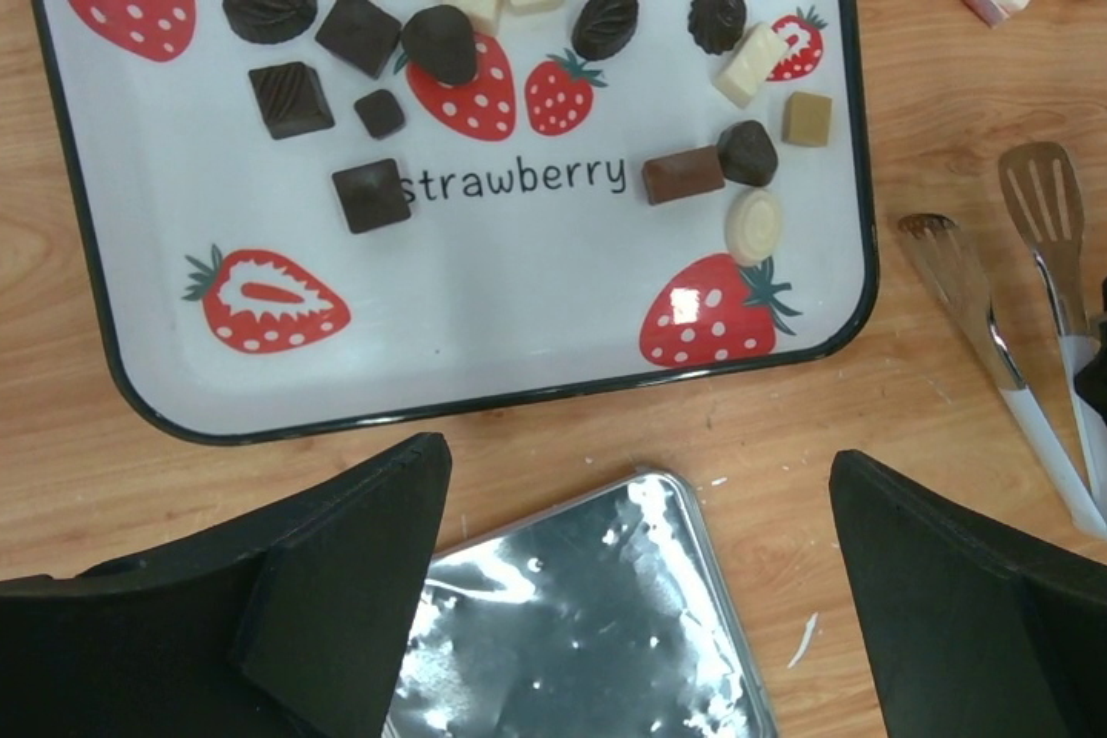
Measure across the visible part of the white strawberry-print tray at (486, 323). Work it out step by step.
Physical size ~ 36.3 cm
Opposite edges: (80, 222), (874, 222)
Size in pixels = 874 - 80 = 794 px
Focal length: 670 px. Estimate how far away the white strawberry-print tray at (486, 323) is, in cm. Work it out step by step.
Distance from the camera = focal length * physical size / size in pixels = 670 * 36.3 / 794 = 30.6 cm
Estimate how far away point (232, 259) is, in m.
0.291
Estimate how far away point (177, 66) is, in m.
0.281
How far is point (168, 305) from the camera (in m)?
0.287
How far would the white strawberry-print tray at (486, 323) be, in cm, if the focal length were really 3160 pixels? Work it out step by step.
Distance from the camera = focal length * physical size / size in pixels = 3160 * 36.3 / 794 = 144.5 cm
